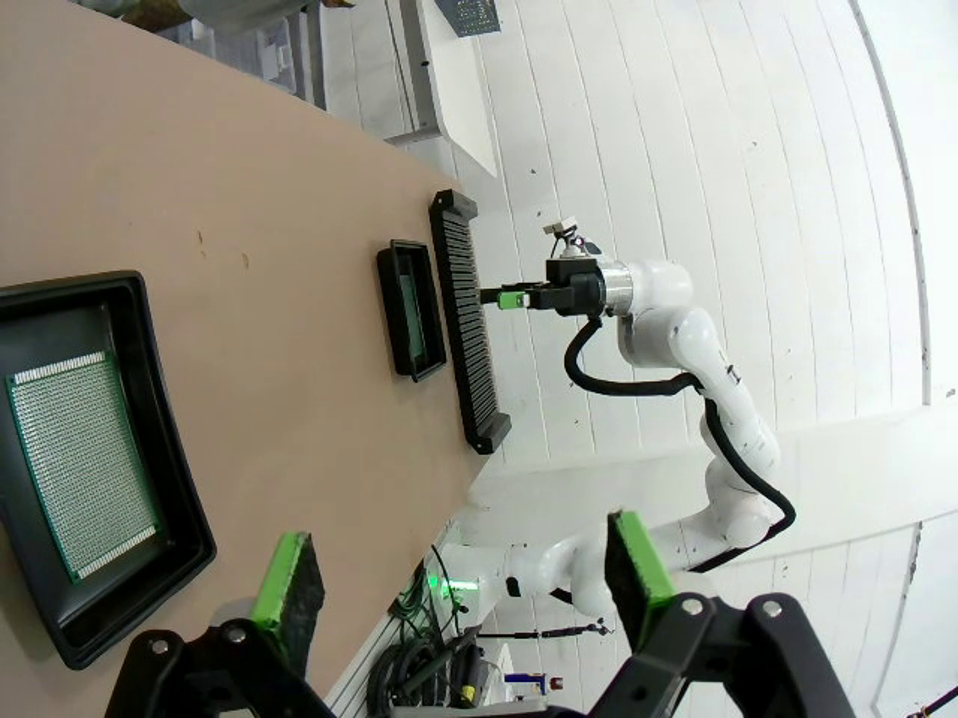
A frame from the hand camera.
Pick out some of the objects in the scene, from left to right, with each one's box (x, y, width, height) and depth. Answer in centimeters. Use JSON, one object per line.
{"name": "black plastic tray", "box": [0, 272, 216, 397], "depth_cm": 24.0}
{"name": "green perforated circuit board", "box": [6, 352, 154, 230], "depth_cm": 24.7}
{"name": "clear plastic container", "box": [160, 18, 136, 76], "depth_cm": 175.8}
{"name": "black plastic tray", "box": [377, 241, 69, 140], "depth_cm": 76.4}
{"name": "white table", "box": [388, 0, 109, 177], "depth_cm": 121.2}
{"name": "black slotted rack", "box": [430, 190, 80, 265], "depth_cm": 93.7}

